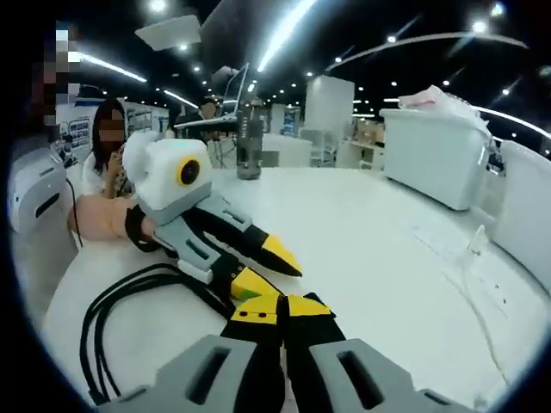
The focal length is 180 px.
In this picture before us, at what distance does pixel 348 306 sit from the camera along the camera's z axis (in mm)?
144

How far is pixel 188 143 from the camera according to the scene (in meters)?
0.135

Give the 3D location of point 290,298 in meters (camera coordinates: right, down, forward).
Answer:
(0.002, 0.056, 0.102)

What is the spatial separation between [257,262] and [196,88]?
678.3 centimetres

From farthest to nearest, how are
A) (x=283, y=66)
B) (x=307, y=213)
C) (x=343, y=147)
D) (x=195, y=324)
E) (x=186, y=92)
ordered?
(x=186, y=92) → (x=283, y=66) → (x=343, y=147) → (x=307, y=213) → (x=195, y=324)

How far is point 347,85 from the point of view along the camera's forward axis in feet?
13.549

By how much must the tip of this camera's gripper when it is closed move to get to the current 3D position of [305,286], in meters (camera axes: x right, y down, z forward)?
(0.006, 0.023, 0.039)

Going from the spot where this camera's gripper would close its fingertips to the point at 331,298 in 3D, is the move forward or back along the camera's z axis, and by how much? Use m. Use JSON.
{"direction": "forward", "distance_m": 0.027}

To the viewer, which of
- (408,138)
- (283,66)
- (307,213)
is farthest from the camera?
(283,66)

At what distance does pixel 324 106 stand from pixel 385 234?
4947 millimetres

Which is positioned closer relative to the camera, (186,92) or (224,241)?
(224,241)

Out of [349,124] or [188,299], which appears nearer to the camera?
[188,299]

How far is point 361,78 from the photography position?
394.1 centimetres

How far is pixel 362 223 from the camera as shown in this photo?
298 millimetres

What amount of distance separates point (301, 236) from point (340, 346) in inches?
7.98

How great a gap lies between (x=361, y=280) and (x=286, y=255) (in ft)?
0.287

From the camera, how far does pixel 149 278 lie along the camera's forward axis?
0.141 metres

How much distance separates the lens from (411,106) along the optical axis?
494mm

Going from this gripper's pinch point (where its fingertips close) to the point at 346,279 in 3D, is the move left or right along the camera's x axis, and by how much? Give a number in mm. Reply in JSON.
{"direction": "right", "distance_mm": 52}

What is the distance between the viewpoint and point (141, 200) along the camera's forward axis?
128mm

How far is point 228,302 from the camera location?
137 millimetres

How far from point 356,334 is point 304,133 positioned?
3080 millimetres

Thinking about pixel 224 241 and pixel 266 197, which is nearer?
pixel 224 241

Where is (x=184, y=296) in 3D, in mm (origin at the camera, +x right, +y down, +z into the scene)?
(-98, 85, 137)

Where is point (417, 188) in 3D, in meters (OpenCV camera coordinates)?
(0.444, -0.062, 0.511)

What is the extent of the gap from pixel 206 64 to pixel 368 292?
548.3cm

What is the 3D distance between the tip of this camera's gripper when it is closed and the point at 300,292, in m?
0.042
